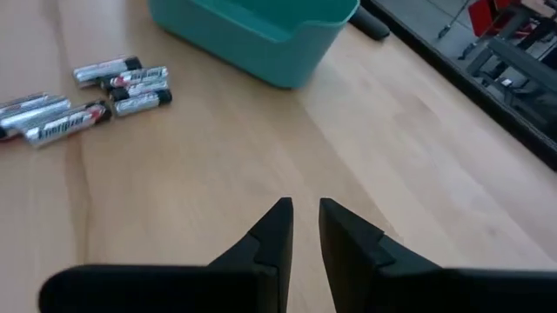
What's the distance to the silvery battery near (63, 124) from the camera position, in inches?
6.9 in.
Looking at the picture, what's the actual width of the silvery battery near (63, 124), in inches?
0.6 in.
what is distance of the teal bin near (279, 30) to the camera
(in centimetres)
36.4 cm.
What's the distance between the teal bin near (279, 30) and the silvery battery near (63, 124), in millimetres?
274 mm.
